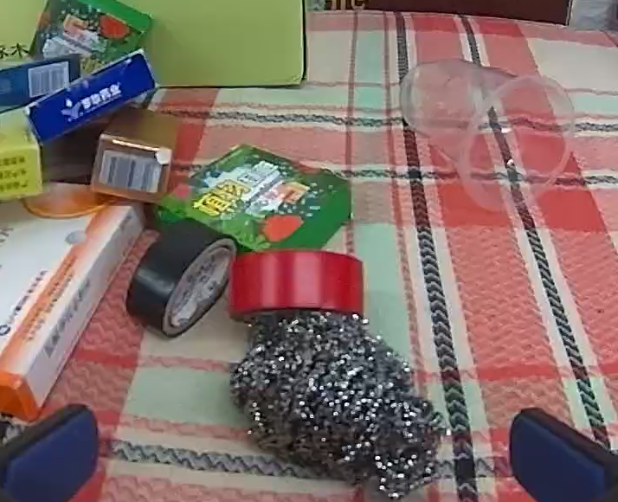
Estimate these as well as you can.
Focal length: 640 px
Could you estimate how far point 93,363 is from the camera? 22.2 centimetres
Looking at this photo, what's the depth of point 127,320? 23.8 centimetres
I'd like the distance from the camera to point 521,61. 40.4 centimetres
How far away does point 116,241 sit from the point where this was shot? 25.2 centimetres
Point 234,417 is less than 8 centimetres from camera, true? no
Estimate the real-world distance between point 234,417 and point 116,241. 9.2 centimetres
